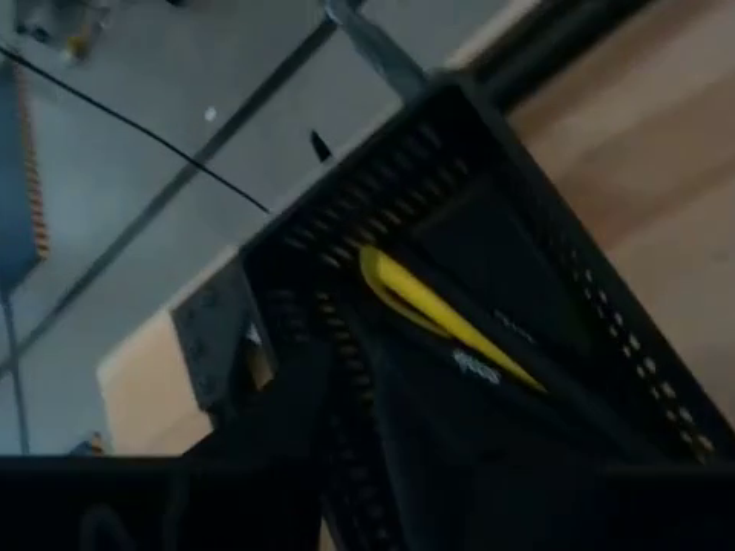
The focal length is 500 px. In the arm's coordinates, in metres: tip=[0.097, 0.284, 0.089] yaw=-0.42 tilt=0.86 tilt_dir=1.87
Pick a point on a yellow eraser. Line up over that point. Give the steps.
Yellow eraser: at (441, 319)
Where the gripper would land: (493, 382)
Gap right in the image ≈ -0.016 m
Gap up in the image ≈ 0.024 m
Image right, in the arm's axes = (cos(yaw), sin(yaw)) = (cos(-0.42), sin(-0.42)) = (0.913, -0.408)
Image up, in the arm's axes = (-sin(yaw), cos(yaw)) = (0.408, 0.913)
Move = gap right × image right + gap up × image up = -0.016 × (0.913, -0.408) + 0.024 × (0.408, 0.913) = (-0.005, 0.028) m
Goal = tip + move = (0.097, 0.284) + (-0.005, 0.028) = (0.092, 0.312) m
Distance to move = √((-0.005)² + 0.028²) = 0.028 m
Lined up before the move (within 0.02 m)? 0.028 ≥ 0.02, so no
